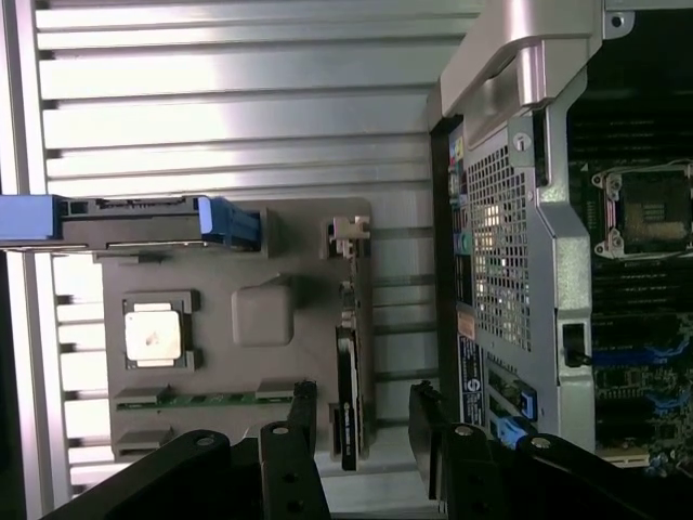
Question: Distance of the slatted table near (216, 109) from the lens, in cm? Round it.
Answer: Its depth is about 35 cm.

Question: Which is nearest the camera out of the gpu near (344, 368) and the grey tray near (303, 255)?
Answer: The gpu is nearer the lens.

Question: For this photo, is the blue-framed hard drive near (130, 216) or the memory stick near (206, 398) closer to the camera?
Answer: That would be the blue-framed hard drive.

Question: how far away is the computer case near (505, 250) from the camera in this shot
Give it in cm. Round it.
Answer: That's 24 cm.

Question: What distance separates the grey tray near (303, 255) from the gpu near (344, 368), in cm? Round it.
Answer: About 11 cm apart.

Question: Which of the spot at pixel (466, 454) and the spot at pixel (409, 237) is the camera farther from?
Answer: The spot at pixel (409, 237) is further.

